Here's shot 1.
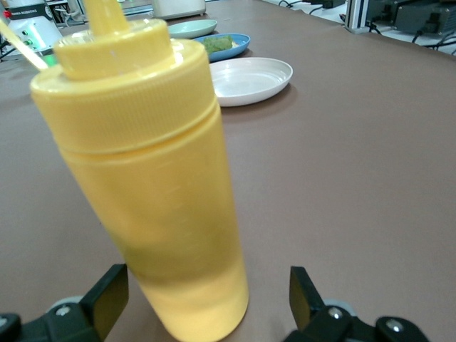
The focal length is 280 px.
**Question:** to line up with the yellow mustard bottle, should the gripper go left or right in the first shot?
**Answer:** left

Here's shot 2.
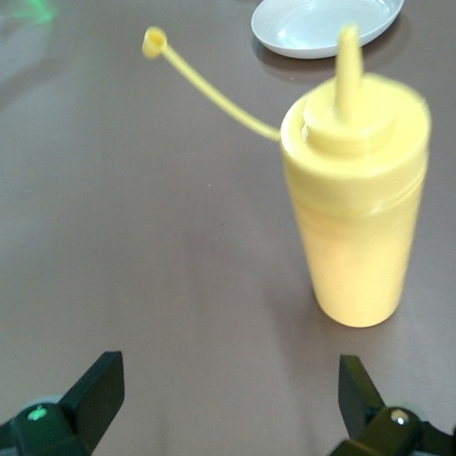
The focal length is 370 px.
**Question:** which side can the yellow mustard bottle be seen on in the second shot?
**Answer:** right

